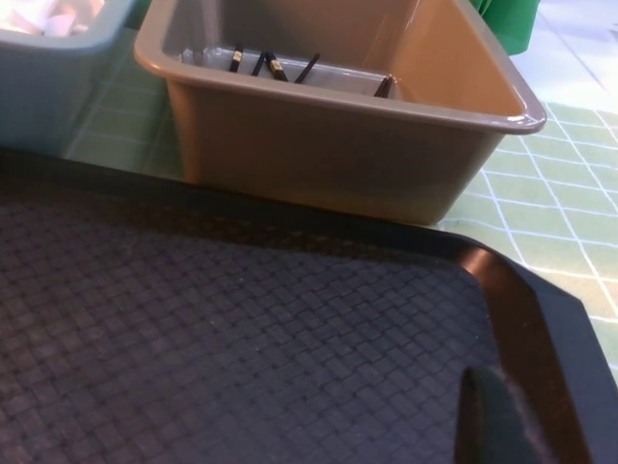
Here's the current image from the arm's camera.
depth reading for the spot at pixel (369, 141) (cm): 37.6
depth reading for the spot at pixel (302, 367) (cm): 31.0
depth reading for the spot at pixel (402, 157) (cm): 38.5
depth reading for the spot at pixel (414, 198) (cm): 41.0
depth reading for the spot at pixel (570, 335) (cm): 30.2
